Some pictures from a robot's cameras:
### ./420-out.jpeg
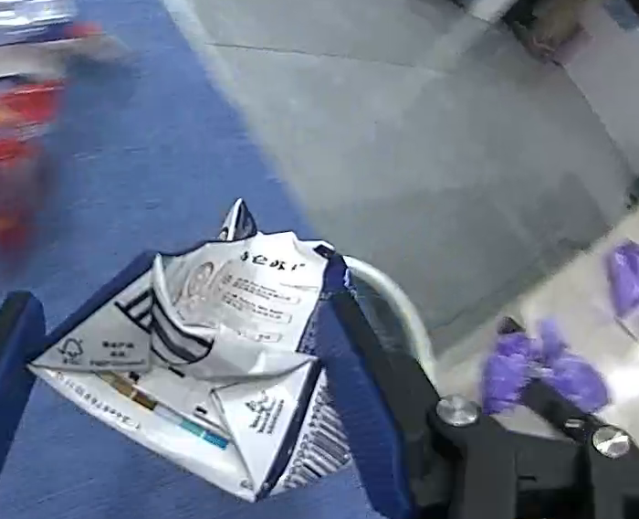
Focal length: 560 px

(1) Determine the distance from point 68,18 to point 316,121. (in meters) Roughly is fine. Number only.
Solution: 1.1
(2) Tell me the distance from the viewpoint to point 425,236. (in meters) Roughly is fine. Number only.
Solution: 1.4
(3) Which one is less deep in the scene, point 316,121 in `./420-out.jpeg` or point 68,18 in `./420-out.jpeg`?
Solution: point 68,18 in `./420-out.jpeg`
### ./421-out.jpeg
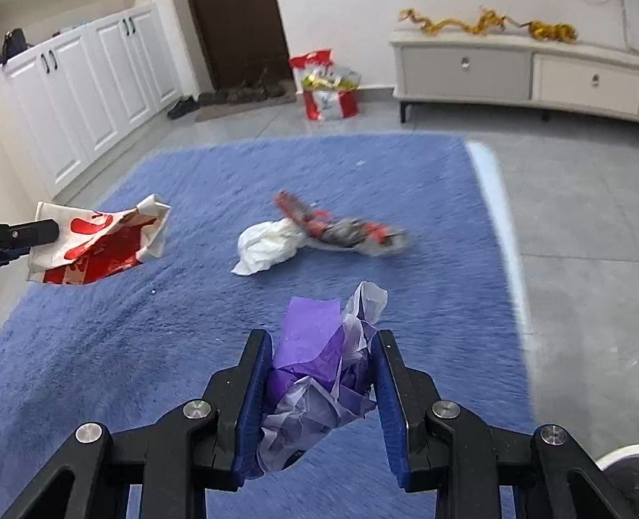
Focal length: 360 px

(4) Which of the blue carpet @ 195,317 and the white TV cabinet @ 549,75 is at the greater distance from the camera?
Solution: white TV cabinet
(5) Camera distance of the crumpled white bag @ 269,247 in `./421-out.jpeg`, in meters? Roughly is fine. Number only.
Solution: 0.3
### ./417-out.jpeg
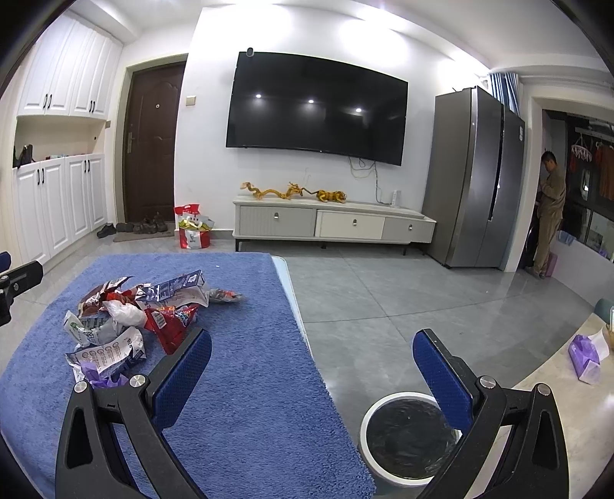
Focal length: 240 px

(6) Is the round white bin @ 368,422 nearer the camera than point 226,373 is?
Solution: Nope
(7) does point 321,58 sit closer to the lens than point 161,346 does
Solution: Nope
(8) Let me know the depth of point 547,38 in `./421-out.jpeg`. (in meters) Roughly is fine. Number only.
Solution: 1.2
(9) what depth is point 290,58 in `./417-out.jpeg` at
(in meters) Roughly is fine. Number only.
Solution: 1.4
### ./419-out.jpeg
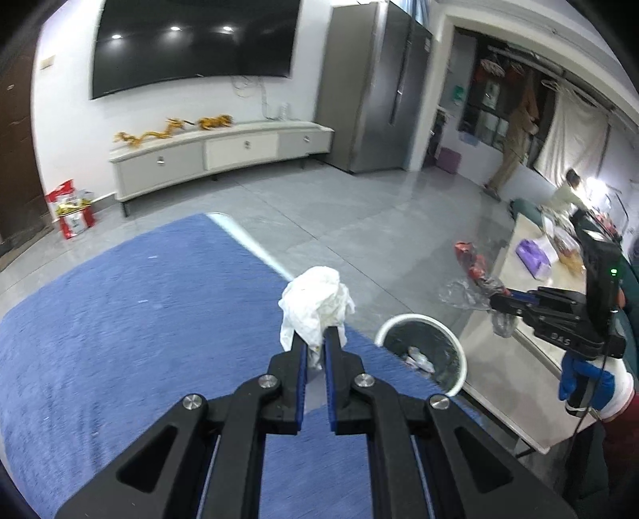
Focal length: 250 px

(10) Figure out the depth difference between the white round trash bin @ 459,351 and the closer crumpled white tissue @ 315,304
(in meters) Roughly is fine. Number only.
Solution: 0.4
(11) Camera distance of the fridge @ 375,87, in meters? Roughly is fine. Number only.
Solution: 1.6
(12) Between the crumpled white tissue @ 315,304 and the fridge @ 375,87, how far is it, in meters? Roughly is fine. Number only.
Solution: 2.2
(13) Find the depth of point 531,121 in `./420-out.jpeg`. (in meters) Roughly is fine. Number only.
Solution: 2.5
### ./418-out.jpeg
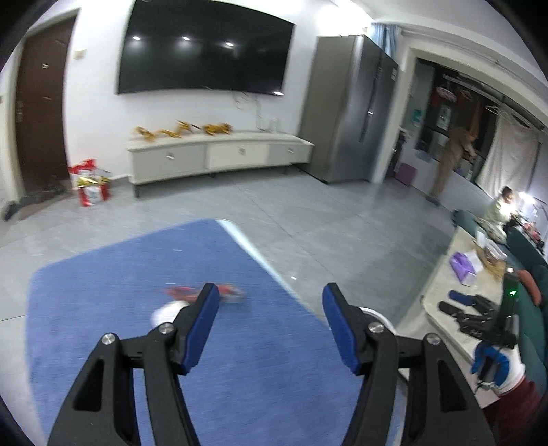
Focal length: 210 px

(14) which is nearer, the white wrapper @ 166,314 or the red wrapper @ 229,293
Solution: white wrapper
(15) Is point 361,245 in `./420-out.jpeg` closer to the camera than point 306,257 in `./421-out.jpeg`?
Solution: Nope
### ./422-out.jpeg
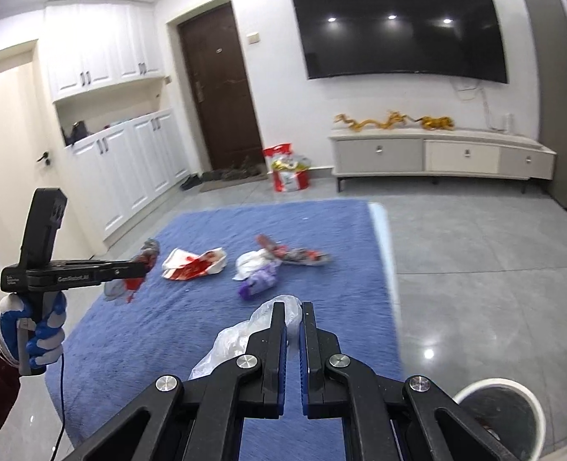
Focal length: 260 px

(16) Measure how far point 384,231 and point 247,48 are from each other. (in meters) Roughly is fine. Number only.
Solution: 2.0
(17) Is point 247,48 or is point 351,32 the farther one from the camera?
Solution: point 247,48
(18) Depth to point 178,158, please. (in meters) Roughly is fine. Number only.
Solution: 2.7
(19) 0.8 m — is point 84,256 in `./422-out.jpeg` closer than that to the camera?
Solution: Nope
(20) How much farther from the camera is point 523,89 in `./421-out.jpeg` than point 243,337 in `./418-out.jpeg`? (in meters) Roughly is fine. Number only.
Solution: 1.0
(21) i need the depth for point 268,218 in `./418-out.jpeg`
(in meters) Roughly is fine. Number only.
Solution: 1.5
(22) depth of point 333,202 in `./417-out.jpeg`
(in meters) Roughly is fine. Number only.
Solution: 1.9
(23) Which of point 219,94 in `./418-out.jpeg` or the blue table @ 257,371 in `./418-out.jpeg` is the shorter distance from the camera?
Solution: blue table @ 257,371 in `./418-out.jpeg`
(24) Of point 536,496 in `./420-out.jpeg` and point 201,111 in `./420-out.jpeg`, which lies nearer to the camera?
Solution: point 536,496 in `./420-out.jpeg`
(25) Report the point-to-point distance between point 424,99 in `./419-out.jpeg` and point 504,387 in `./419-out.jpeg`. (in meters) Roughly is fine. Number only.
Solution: 2.8
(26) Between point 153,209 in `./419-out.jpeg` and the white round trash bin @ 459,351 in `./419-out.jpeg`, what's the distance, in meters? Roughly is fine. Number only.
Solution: 1.7
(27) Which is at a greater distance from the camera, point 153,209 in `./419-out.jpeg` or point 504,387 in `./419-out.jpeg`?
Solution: point 153,209 in `./419-out.jpeg`
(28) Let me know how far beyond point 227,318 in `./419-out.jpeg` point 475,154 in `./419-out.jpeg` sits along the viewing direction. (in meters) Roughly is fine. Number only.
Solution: 2.7
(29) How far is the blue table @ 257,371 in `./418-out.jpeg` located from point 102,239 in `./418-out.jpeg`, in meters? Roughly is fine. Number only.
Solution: 1.3
